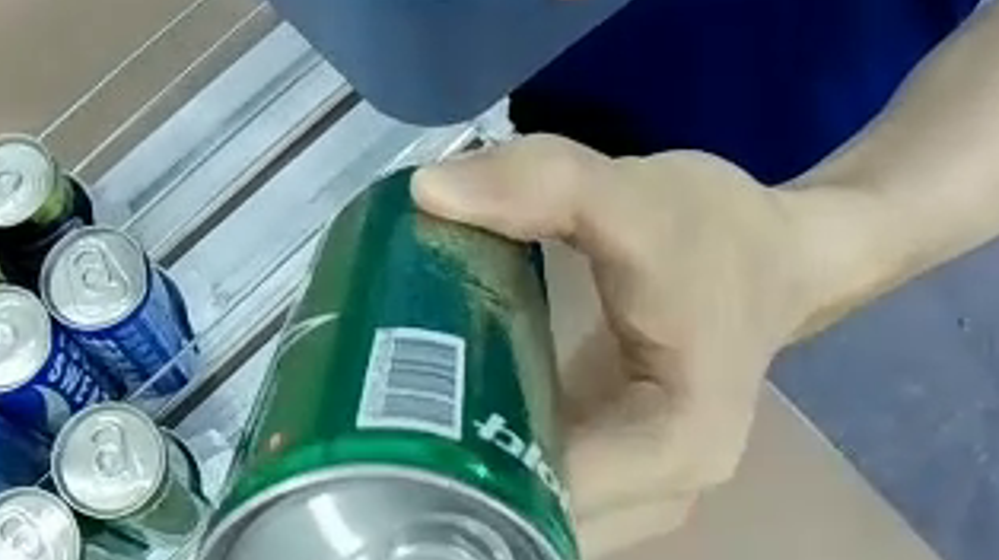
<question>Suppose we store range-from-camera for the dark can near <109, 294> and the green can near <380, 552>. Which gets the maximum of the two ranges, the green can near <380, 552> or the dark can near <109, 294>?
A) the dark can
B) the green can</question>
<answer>A)</answer>
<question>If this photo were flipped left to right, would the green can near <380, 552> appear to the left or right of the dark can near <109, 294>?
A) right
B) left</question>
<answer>B)</answer>
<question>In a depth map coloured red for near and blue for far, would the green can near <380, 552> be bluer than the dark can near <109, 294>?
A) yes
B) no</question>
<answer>B)</answer>
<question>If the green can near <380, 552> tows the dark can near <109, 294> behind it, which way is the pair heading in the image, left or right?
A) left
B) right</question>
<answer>B)</answer>
